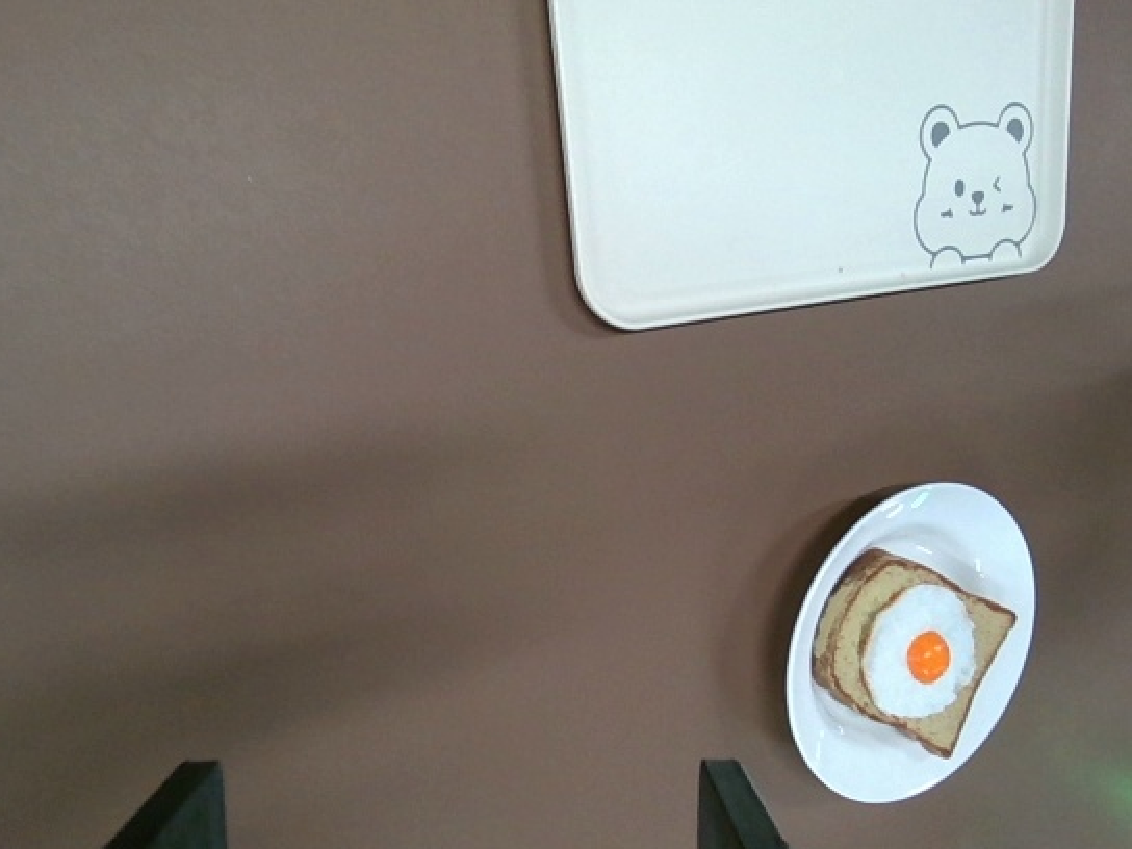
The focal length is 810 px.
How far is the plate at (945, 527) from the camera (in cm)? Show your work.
Actual size ≈ 21.9 cm
Edge pixels: (849, 795), (971, 488)
Size in the image = √((971 − 849)² + (795 − 488)²) = 330 px
Distance = focal length × actual size / size in the image = 810 × 21.9 / 330 = 53.8 cm
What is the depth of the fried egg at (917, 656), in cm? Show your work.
Actual size ≈ 9.0 cm
Edge pixels: (917, 585), (917, 716)
Size in the image = 716 − 585 = 131 px
Distance = focal length × actual size / size in the image = 810 × 9.0 / 131 = 55.6 cm
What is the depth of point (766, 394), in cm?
48.9
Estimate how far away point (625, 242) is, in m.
0.432
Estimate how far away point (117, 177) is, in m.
0.336
